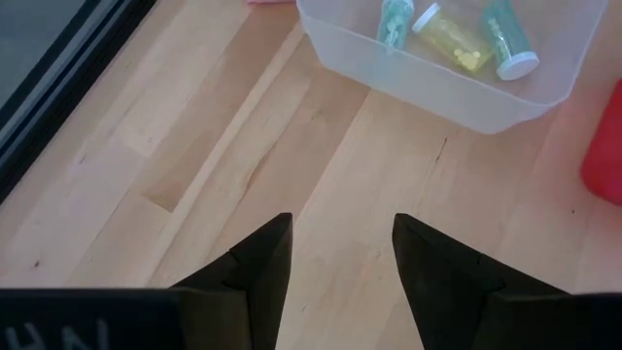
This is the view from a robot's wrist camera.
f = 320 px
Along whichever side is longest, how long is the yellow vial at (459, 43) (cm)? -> 6.5 centimeters
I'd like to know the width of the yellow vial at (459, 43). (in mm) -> 27 millimeters
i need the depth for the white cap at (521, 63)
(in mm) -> 237 millimeters
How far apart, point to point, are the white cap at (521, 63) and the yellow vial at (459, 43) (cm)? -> 5.3 centimeters
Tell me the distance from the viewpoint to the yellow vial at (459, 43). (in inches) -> 10.5 inches
